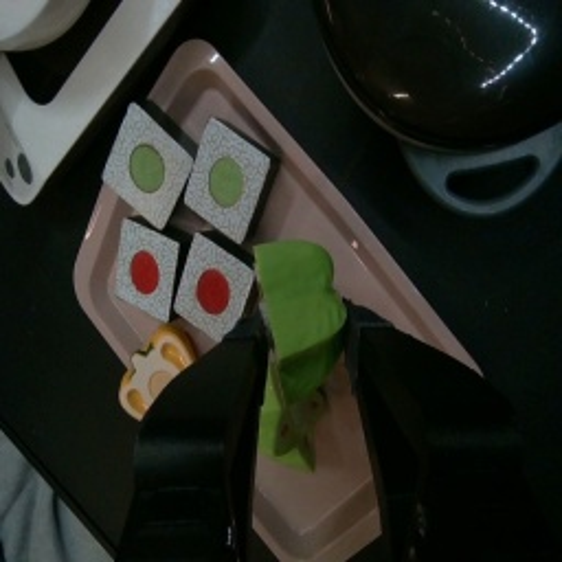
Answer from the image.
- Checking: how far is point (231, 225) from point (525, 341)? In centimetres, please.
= 15.1
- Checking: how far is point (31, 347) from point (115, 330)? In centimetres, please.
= 8.4
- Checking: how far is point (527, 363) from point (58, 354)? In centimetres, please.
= 29.2
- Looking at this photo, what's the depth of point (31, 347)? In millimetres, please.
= 249
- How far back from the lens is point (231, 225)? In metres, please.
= 0.171
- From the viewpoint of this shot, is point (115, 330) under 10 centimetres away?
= nope
